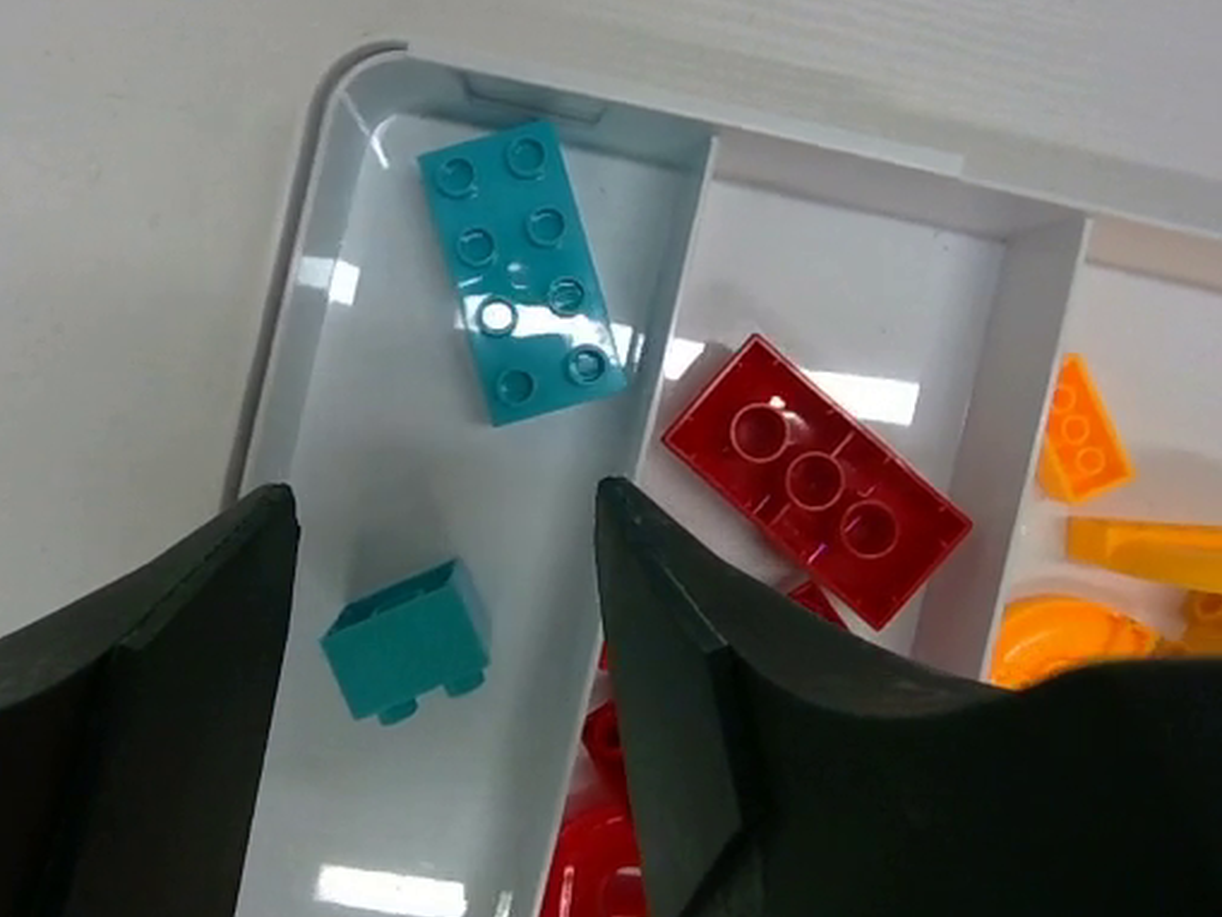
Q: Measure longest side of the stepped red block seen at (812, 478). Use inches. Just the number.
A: 2.5
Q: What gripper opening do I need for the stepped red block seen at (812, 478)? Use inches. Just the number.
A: 1.2
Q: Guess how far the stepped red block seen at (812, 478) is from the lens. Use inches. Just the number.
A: 8.2
